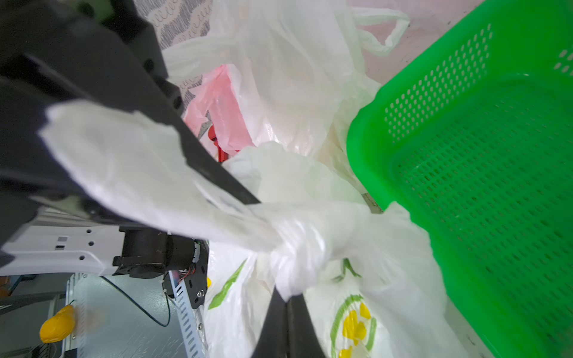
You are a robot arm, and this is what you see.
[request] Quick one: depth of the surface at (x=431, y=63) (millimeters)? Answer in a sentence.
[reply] The surface at (x=431, y=63) is at a depth of 218 mm.
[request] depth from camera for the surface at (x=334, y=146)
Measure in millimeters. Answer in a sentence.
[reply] The scene depth at the surface at (x=334, y=146) is 258 mm.
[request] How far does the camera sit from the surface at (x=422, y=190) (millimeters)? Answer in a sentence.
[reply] Seen from the camera, the surface at (x=422, y=190) lies at a depth of 264 mm.
